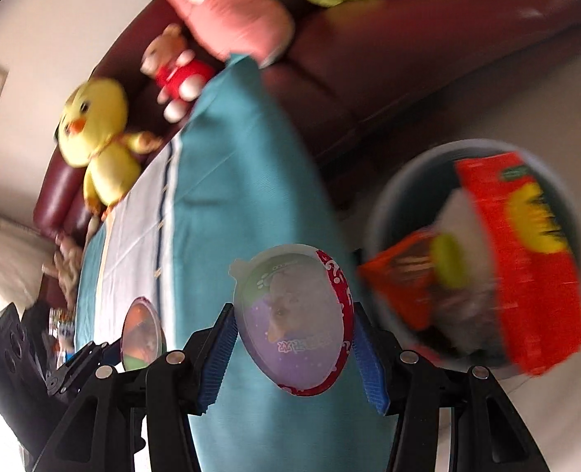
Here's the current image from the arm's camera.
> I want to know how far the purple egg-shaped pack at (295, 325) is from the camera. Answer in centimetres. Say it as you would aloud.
Ten centimetres.
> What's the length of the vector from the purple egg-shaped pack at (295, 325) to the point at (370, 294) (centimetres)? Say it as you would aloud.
Thirteen centimetres.
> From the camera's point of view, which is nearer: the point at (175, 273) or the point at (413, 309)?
The point at (413, 309).
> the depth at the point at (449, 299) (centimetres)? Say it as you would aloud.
Twenty centimetres.
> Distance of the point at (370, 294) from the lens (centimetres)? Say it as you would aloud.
Twenty-one centimetres.
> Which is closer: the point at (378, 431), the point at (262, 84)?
The point at (378, 431).
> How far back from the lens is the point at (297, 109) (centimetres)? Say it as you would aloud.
Forty-four centimetres.
